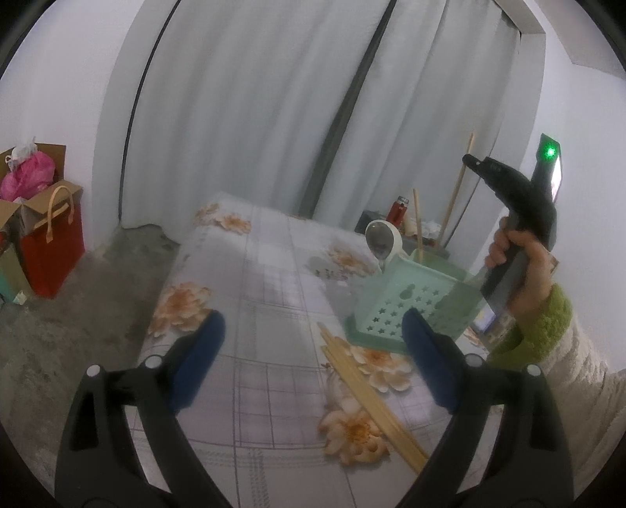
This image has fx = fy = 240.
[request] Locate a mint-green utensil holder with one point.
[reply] <415, 297>
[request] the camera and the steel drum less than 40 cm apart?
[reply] No steel drum in this image
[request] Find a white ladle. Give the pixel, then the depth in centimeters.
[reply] <385, 242>, 29.5 cm
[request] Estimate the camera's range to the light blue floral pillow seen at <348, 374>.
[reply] Not in view
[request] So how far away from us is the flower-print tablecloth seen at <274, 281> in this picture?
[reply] 37.7 cm
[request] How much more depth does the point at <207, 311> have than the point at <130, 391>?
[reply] 21.5 cm
